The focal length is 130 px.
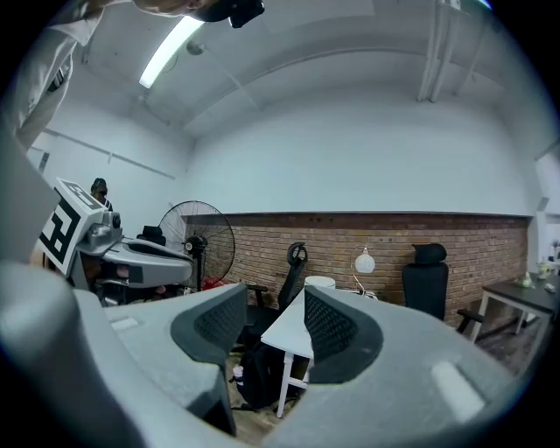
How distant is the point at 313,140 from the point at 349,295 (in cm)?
145.6

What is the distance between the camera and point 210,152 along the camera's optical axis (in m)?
1.979

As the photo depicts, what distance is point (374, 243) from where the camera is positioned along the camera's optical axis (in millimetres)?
965

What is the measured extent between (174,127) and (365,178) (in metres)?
3.237

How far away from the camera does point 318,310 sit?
75 mm

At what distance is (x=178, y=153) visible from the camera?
2.045 metres

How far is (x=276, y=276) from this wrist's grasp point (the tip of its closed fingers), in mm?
1288

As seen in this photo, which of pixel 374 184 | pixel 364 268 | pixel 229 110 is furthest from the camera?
pixel 229 110

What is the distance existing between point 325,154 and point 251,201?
2.930 ft

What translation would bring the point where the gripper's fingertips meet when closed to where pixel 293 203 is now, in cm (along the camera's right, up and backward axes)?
(14.0, 21.0, -109.0)

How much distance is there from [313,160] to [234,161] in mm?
1056

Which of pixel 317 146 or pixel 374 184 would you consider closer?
pixel 374 184

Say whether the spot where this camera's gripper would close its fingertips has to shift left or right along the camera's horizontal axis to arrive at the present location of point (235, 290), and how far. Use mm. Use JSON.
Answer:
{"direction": "left", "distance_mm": 22}

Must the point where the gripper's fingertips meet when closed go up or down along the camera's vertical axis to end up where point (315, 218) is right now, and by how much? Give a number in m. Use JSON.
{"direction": "up", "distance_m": 0.075}

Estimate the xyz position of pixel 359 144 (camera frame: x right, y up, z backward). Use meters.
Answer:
(0.734, 0.695, -1.004)

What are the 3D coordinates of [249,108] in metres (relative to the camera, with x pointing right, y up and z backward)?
(-0.457, 1.762, -1.673)

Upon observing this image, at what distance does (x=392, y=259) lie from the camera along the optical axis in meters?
0.877

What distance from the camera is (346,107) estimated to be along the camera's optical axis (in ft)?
3.571

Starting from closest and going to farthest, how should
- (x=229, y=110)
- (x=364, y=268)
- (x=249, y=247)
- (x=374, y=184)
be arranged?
(x=364, y=268)
(x=374, y=184)
(x=249, y=247)
(x=229, y=110)

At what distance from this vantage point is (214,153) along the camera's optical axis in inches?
74.96

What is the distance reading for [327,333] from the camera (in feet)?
0.212

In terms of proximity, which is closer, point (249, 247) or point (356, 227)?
point (356, 227)

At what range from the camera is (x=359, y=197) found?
0.962 metres

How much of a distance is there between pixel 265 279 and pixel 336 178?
1.216 metres

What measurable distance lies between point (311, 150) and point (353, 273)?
1202 mm

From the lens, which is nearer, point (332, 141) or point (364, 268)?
point (364, 268)

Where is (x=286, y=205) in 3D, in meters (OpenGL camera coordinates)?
(0.070, 0.144, -1.224)
